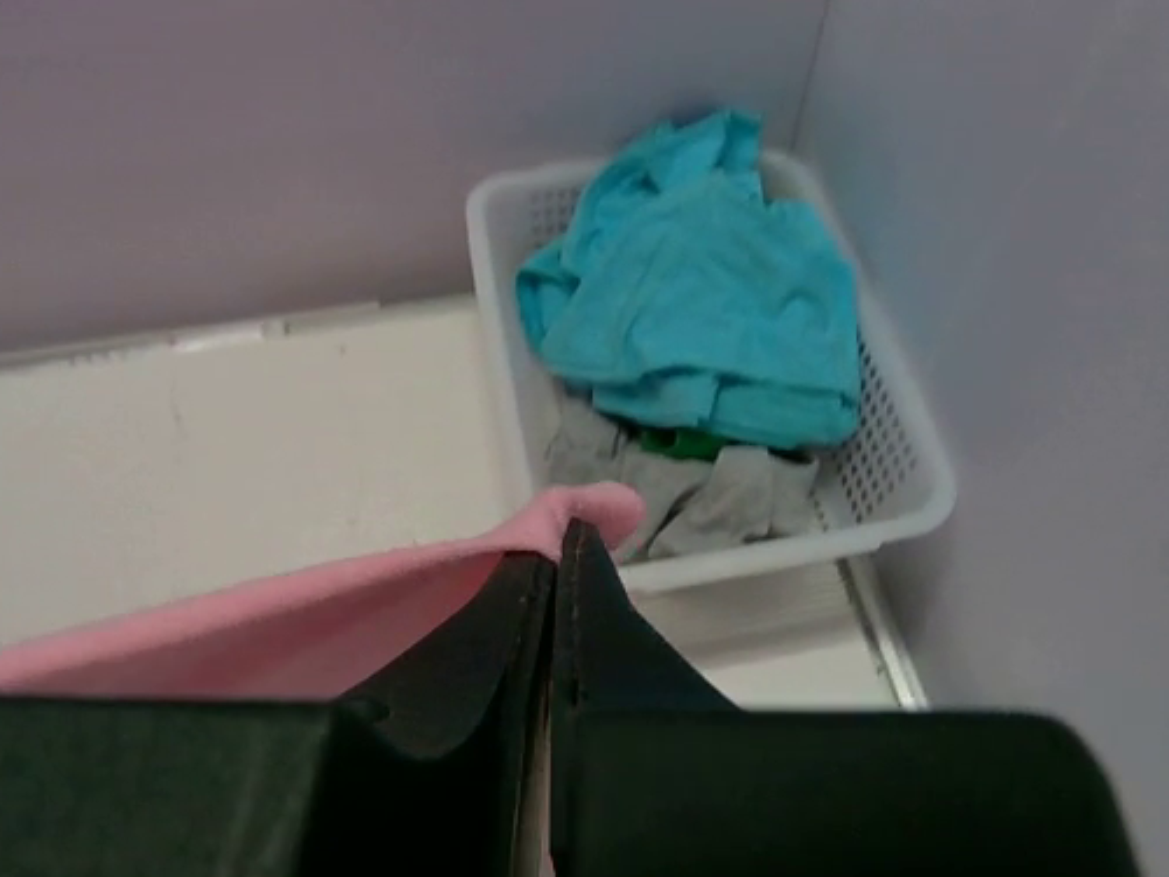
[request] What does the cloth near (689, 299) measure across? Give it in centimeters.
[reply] about 20.1cm
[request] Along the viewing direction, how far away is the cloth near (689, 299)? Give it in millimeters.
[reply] about 618mm
